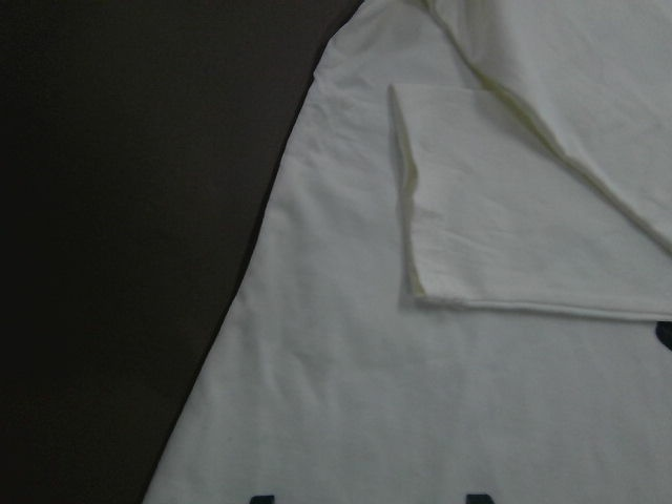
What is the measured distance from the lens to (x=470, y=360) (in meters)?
0.236

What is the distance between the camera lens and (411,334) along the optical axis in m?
0.234

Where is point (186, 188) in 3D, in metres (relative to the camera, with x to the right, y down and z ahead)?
(-0.072, -0.032, 0.234)

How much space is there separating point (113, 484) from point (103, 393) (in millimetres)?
38

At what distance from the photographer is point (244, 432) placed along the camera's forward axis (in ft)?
0.695

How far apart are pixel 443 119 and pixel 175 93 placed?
150mm

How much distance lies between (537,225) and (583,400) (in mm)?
94

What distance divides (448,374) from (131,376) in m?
0.144

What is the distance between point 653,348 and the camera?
0.836 ft

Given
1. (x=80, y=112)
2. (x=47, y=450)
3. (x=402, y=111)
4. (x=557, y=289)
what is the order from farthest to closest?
(x=402, y=111) → (x=557, y=289) → (x=80, y=112) → (x=47, y=450)

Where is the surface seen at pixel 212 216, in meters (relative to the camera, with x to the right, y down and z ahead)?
(-0.060, -0.018, 0.237)

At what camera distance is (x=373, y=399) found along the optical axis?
22.4cm

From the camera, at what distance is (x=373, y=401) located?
0.735ft

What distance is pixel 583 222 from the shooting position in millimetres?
274

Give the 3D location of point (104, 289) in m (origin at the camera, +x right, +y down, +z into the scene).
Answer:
(-0.102, 0.015, 0.214)

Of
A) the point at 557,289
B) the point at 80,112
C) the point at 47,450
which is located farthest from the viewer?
the point at 557,289

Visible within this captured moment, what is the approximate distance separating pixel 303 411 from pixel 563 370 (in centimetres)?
13.1

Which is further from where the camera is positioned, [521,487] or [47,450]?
[521,487]

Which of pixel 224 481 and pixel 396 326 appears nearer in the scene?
pixel 224 481

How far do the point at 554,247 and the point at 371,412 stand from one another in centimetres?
13.5

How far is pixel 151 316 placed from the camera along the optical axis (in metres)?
0.218

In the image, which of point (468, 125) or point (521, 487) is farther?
point (468, 125)

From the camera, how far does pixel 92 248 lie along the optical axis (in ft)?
0.708
